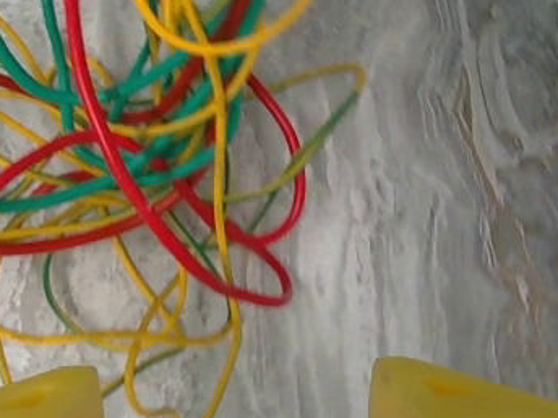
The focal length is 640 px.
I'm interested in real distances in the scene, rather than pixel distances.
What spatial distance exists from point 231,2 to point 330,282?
0.090m

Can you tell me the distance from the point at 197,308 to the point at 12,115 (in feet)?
0.240

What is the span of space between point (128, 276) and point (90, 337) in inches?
0.74

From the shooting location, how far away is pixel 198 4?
0.592 feet

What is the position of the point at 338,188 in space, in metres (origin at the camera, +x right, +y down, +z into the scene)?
(0.017, -0.006, 0.189)

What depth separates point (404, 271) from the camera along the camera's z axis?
0.193 m

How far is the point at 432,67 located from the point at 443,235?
5.3cm

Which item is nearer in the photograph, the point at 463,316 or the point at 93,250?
the point at 93,250

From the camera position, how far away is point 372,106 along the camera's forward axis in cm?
19.4

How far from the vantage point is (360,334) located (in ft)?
0.617

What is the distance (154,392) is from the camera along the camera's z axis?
172mm

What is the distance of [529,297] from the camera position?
0.203 m

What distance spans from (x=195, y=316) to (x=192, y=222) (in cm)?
2.6

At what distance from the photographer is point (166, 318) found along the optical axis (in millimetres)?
173

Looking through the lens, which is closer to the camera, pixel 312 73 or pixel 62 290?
pixel 62 290

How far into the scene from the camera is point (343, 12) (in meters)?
0.193

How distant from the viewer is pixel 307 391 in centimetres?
18.3

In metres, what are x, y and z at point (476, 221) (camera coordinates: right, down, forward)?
(0.060, 0.003, 0.200)

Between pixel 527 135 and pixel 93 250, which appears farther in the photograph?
pixel 527 135

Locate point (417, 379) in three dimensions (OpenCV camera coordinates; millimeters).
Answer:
(18, 22, 85)

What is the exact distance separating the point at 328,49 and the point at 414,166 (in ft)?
0.145
